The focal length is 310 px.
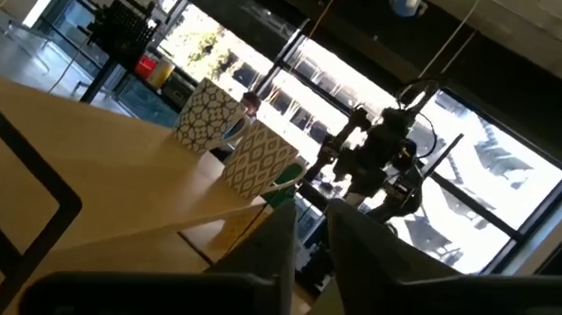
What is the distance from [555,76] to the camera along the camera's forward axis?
2.693 meters

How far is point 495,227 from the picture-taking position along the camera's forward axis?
9.590 ft

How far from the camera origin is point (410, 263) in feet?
0.203

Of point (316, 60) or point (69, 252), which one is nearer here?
point (69, 252)

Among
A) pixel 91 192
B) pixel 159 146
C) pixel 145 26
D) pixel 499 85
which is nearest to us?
pixel 91 192

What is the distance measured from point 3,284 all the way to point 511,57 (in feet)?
11.758

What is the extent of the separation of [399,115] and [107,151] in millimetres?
493

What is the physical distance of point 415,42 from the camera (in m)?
2.917

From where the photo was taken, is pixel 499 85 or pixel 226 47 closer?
pixel 499 85

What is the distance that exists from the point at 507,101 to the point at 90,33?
3463mm

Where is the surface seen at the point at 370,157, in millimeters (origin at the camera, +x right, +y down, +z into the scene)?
(163, 0, 561)

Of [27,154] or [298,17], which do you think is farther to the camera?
[298,17]

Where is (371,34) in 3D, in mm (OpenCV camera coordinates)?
(897, -1213, 3001)

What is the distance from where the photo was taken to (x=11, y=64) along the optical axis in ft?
8.424

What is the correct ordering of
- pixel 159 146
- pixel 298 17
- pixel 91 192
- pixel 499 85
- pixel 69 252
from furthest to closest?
pixel 298 17
pixel 499 85
pixel 159 146
pixel 91 192
pixel 69 252

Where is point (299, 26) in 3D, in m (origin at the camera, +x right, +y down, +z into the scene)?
(0.189, -1.375, 3.190)

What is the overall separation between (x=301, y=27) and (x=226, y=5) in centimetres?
90.2

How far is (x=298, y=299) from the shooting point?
0.649 m

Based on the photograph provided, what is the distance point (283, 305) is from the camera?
0.210 ft

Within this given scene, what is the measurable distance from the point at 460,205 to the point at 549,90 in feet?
4.209

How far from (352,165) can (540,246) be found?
10.084 feet

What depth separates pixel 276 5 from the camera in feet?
10.642

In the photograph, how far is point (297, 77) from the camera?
3249 mm
